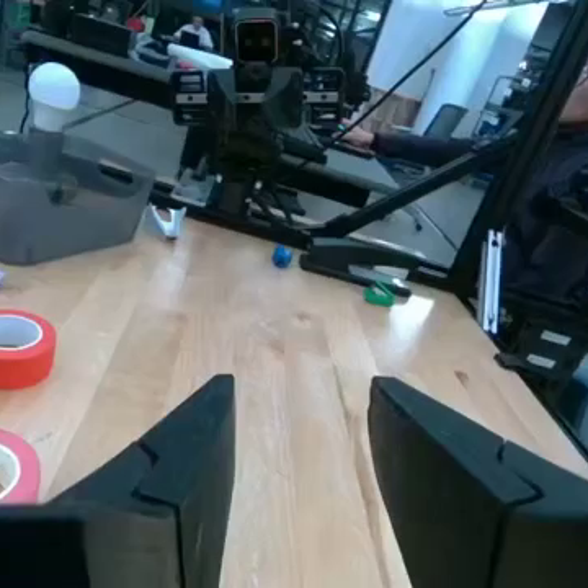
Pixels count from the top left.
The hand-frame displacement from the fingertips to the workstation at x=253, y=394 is 0.3 inches to the left, 6.0 inches down and 10.4 inches forward.
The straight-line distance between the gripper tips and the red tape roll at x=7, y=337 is 11.7 inches.
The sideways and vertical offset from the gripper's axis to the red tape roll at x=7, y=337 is 6.8 inches to the left and 3.5 inches down.
